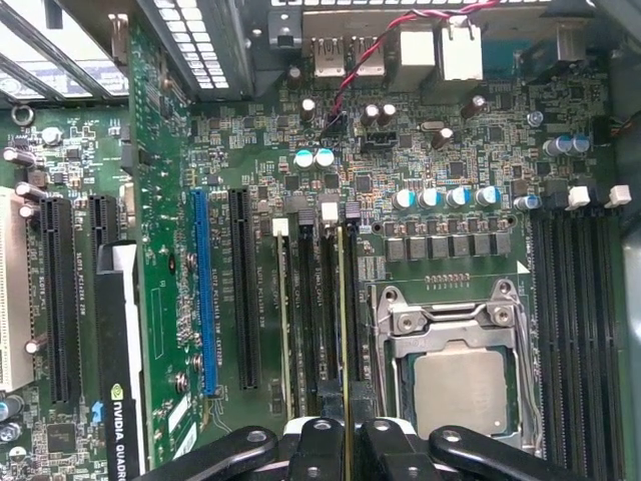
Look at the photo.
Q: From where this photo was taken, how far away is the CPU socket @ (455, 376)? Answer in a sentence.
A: It's roughly 18.3 centimeters from the lens.
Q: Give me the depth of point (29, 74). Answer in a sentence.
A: The camera is 15.2 centimeters from point (29, 74).
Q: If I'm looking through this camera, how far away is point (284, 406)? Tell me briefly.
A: Around 18.4 centimeters.
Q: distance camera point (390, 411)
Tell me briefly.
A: 18.4 centimeters.
